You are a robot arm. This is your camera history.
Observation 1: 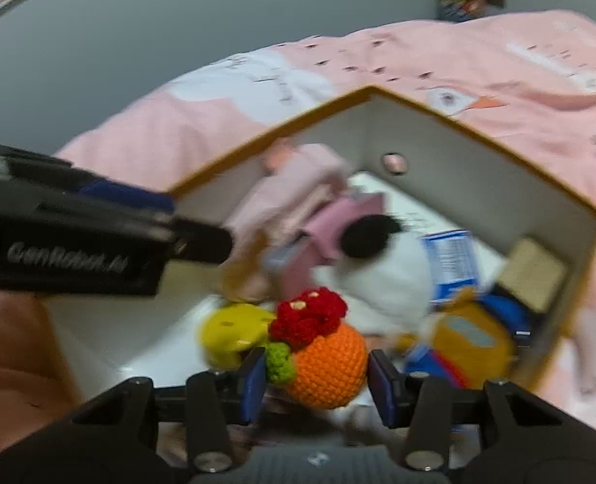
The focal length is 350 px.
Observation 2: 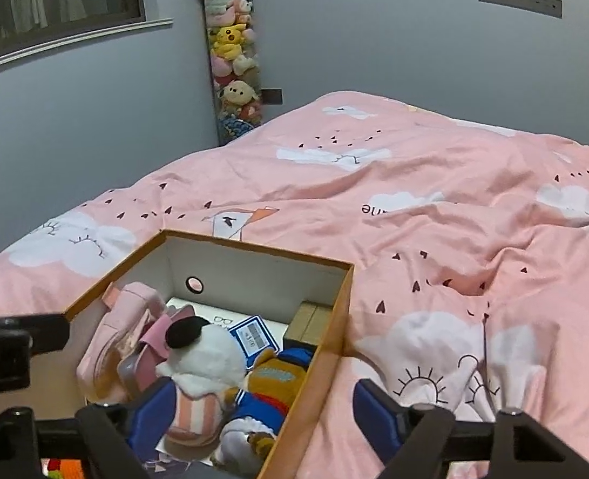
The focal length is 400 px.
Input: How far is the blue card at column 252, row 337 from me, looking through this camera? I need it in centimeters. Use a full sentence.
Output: The blue card at column 252, row 337 sits 39.1 centimetres from the camera.
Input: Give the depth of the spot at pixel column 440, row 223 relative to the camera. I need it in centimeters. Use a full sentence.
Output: From the lens, the spot at pixel column 440, row 223 is about 55.7 centimetres away.
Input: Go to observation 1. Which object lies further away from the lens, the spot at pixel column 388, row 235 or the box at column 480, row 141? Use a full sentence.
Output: Out of the spot at pixel column 388, row 235 and the box at column 480, row 141, the one further from the camera is the box at column 480, row 141.
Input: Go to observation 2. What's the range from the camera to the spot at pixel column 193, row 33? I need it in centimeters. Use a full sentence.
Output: The camera sees the spot at pixel column 193, row 33 at a depth of 185.0 centimetres.
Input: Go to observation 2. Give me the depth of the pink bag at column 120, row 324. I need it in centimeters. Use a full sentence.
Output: Measured from the camera, the pink bag at column 120, row 324 is 33.2 centimetres away.
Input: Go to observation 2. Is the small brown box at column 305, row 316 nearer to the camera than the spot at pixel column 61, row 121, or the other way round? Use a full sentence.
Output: Of the spot at pixel column 61, row 121 and the small brown box at column 305, row 316, the shallower in depth is the small brown box at column 305, row 316.
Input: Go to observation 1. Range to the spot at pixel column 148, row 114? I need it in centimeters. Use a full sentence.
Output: The picture puts the spot at pixel column 148, row 114 at a depth of 28.4 centimetres.
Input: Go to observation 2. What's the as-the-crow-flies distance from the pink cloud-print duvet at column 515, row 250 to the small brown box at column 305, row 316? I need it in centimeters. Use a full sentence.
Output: The real-world distance between the pink cloud-print duvet at column 515, row 250 and the small brown box at column 305, row 316 is approximately 32.1 centimetres.
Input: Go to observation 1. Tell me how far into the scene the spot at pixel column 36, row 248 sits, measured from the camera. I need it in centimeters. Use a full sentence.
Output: Measured from the camera, the spot at pixel column 36, row 248 is 6.9 centimetres away.
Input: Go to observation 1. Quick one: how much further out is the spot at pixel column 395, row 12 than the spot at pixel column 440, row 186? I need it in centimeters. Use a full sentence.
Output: Relative to the spot at pixel column 440, row 186, the spot at pixel column 395, row 12 is further back by 119.5 centimetres.
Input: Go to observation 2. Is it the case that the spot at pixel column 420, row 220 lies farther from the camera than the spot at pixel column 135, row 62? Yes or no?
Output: no
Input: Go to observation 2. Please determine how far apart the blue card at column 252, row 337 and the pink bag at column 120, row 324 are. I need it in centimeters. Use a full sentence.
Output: The Euclidean distance from the blue card at column 252, row 337 to the pink bag at column 120, row 324 measures 13.0 centimetres.
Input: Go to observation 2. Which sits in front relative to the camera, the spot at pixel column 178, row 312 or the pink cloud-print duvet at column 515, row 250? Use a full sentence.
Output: Weighing the spot at pixel column 178, row 312 against the pink cloud-print duvet at column 515, row 250 for camera distance, the nearer is the spot at pixel column 178, row 312.
